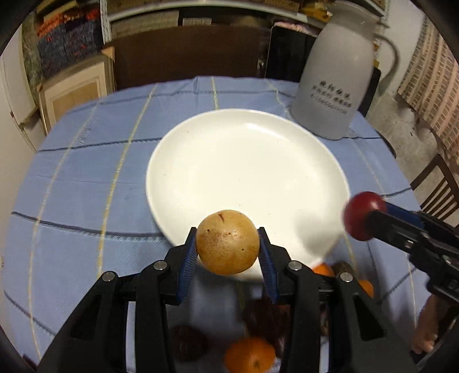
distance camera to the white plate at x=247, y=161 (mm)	250
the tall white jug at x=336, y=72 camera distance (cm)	21.1
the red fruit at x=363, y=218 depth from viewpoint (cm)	9.9
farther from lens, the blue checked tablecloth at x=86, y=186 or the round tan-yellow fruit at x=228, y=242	blue checked tablecloth
